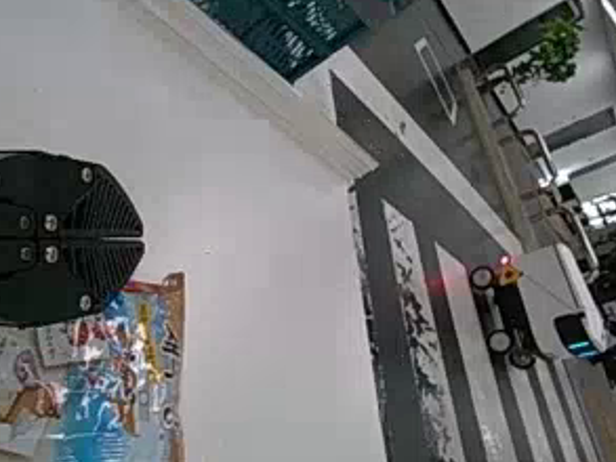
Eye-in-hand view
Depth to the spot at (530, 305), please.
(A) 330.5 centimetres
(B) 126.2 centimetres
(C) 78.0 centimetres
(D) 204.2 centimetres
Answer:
A
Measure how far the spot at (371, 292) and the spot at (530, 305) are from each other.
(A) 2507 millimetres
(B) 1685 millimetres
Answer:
B
